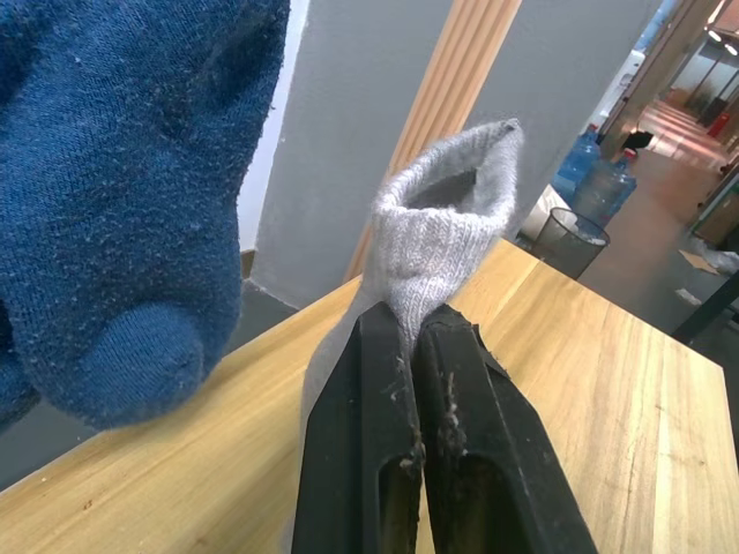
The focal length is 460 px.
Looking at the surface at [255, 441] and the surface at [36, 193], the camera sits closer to the surface at [36, 193].
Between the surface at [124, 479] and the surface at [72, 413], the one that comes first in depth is the surface at [72, 413].
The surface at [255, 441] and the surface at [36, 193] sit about 146 mm from each other.
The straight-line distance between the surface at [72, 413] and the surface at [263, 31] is 125 mm.
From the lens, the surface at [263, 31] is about 115 mm away.
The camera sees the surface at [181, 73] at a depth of 102 mm.
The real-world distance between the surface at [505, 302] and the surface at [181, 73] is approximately 324 mm.
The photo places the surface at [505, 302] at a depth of 378 mm.
